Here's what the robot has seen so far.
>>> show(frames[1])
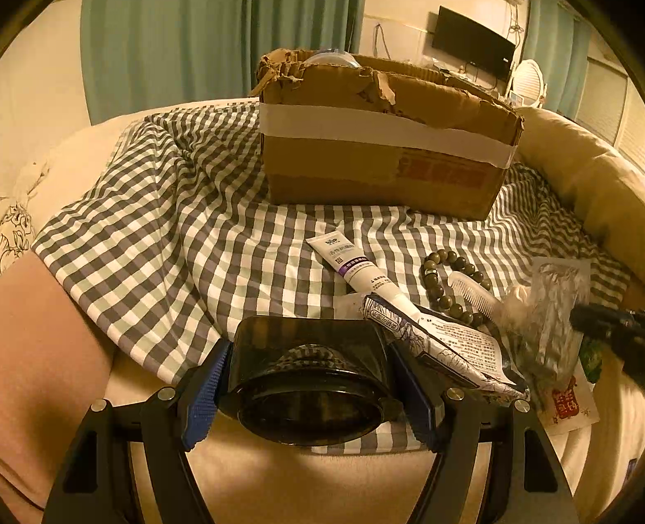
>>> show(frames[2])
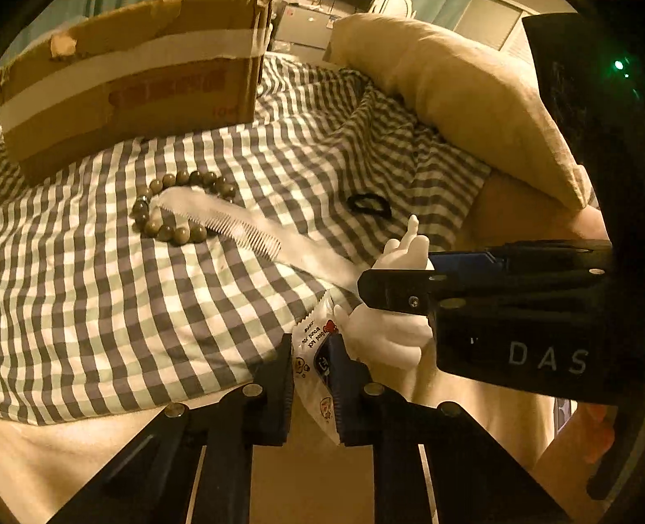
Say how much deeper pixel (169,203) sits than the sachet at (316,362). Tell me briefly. By about 3.7 centimetres.
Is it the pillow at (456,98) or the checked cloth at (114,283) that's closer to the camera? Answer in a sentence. The closer one is the checked cloth.
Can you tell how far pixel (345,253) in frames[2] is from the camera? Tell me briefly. Estimated at 17.6 centimetres.
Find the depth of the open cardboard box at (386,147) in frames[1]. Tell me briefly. 20.0 centimetres from the camera.
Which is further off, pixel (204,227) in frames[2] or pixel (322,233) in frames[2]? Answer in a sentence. I'd go with pixel (322,233) in frames[2].
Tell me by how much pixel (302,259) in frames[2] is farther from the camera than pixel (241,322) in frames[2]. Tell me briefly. Roughly 3.3 centimetres.
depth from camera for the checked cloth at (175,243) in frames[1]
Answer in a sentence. Its depth is about 19.2 centimetres.
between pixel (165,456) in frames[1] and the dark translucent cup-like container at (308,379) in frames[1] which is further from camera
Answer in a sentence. The dark translucent cup-like container at (308,379) in frames[1] is the farther one.
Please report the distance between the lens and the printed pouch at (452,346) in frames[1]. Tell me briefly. 13.9 centimetres, roughly.
